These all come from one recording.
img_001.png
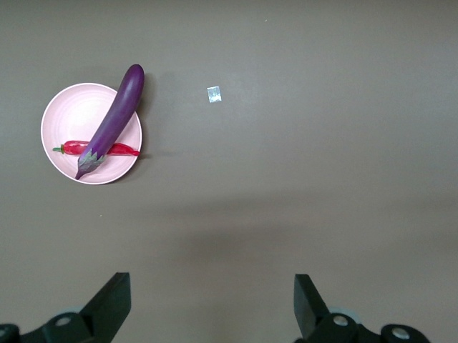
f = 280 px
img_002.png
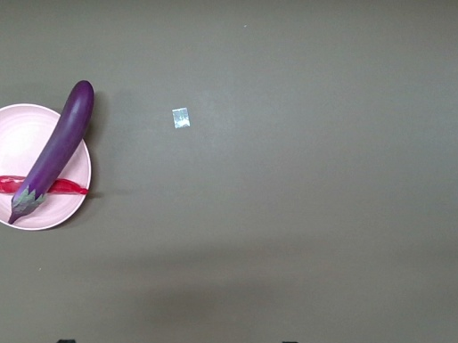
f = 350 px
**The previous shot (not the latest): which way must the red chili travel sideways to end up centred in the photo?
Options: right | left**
right

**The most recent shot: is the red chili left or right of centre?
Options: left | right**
left

